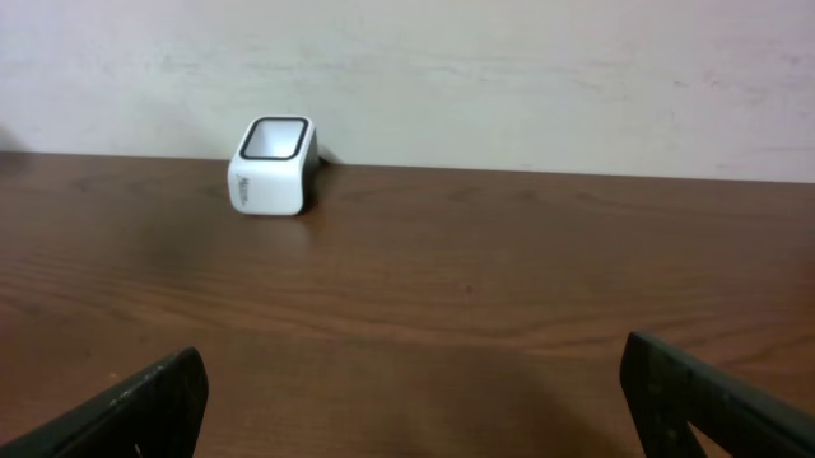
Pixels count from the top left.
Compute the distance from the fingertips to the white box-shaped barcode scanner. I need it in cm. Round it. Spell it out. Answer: Forty-one centimetres.
